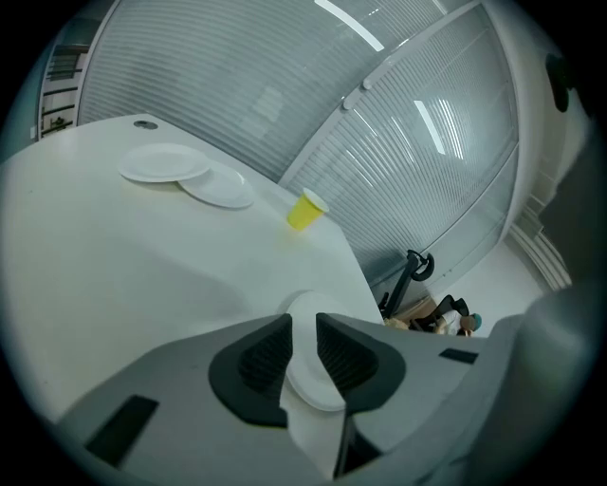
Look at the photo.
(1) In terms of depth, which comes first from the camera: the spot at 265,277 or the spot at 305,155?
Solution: The spot at 265,277 is closer to the camera.
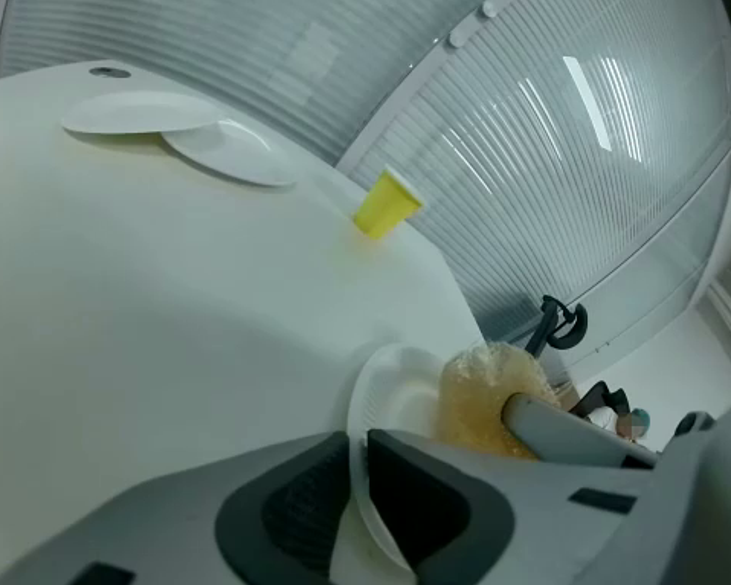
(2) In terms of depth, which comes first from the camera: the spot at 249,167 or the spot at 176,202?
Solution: The spot at 176,202 is closer to the camera.
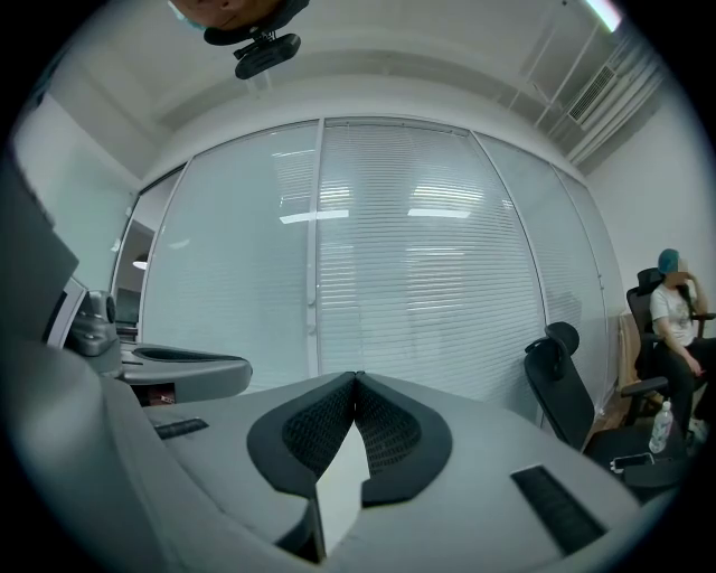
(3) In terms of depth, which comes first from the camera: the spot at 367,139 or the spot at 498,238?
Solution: The spot at 498,238 is closer to the camera.
